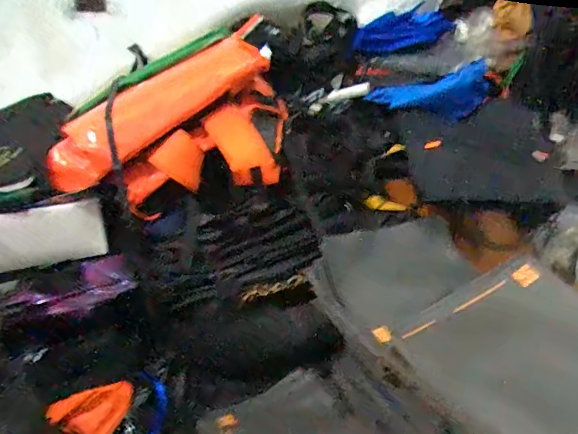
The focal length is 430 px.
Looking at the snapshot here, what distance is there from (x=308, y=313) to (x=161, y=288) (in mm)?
326

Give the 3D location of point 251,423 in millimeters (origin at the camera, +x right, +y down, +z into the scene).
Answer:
(-79, 441, 925)

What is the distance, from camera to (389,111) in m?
1.119

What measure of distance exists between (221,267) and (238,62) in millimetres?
445

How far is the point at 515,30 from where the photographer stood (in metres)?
1.233

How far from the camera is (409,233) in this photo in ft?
3.550

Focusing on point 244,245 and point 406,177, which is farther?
point 406,177

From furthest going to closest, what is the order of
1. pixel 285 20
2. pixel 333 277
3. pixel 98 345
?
pixel 285 20, pixel 333 277, pixel 98 345

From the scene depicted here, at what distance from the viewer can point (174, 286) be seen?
904 mm

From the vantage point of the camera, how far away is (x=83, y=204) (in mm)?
862

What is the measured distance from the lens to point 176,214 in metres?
0.921

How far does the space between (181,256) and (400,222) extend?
0.540 meters

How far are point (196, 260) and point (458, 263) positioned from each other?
640mm

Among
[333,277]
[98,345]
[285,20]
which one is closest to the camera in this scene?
[98,345]

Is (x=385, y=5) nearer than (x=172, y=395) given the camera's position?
No

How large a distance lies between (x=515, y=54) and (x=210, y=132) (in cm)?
94.6

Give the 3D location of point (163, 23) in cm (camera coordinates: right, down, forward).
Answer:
(-40.4, -62.0, 139.1)

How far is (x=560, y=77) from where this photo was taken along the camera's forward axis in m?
1.232

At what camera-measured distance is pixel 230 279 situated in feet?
3.050

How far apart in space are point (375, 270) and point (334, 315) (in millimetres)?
156

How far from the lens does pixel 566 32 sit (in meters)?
1.191

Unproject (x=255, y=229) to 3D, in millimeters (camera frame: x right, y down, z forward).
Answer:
(-73, 27, 936)
